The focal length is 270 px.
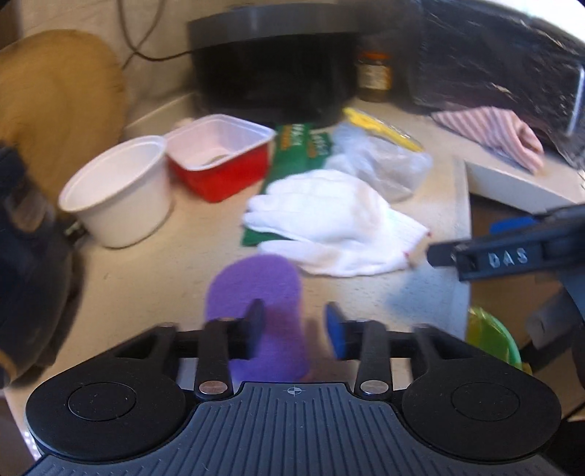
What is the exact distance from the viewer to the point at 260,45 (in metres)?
0.347

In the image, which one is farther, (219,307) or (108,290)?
(108,290)

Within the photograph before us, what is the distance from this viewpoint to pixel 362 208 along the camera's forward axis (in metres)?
0.230

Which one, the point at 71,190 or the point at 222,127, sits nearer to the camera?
the point at 71,190

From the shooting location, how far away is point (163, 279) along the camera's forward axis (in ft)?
0.787

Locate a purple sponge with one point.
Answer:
[256, 293]

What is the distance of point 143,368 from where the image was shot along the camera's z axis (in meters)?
0.062

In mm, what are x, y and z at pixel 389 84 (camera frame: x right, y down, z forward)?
(218, -352, 521)

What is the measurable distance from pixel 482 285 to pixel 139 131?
2.614ft

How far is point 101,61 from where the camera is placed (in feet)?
0.886

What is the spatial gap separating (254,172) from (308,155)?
7.4 centimetres

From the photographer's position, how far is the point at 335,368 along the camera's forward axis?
6.72 inches

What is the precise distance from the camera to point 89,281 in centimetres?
24.4

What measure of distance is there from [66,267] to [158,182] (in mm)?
135

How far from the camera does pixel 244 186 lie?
32.3 centimetres

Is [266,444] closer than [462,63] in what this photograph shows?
Yes

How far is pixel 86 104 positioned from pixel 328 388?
0.441 m

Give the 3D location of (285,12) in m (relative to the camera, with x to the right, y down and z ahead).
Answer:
(-0.011, -0.332, 0.300)
